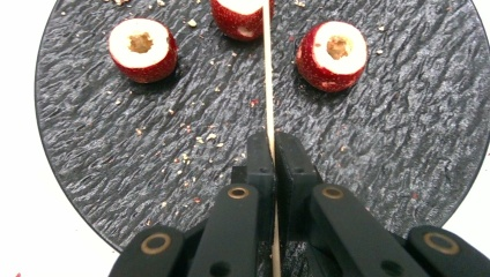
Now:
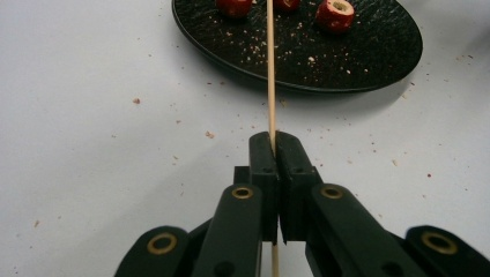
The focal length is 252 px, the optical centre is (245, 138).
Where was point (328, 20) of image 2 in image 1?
[317, 78]
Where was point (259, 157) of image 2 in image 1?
on the gripper
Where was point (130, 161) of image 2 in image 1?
out of view
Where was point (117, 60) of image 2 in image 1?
out of view
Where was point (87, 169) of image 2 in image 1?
out of view
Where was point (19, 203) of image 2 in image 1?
out of view
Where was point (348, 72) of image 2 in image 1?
hidden
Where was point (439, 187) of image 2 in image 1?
out of view
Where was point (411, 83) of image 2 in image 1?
hidden
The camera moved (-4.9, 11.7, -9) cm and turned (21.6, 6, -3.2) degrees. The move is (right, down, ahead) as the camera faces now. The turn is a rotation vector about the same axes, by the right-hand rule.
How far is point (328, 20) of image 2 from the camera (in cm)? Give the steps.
In image 1: (317, 78)
Lens distortion: small
With the camera's turn undone = (317, 78) rotated by (-21.6, -6, 3.2) degrees = (289, 178)
Disparity in y = 178 − 20 = 158 px
Pixels from centre = 178 − 138 = 40 px
Depth = (focal length × move down − pixels from centre × move ahead) ÷ disparity = (252 × 11.7 − 40 × (-9)) ÷ 158 = (2948.4 − (-360)) ÷ 158 = 3308.4 ÷ 158 = 20.9 cm
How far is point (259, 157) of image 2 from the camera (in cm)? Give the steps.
In image 1: it moves with the camera, so can't triangulate
Depth ≈ 8.7 cm
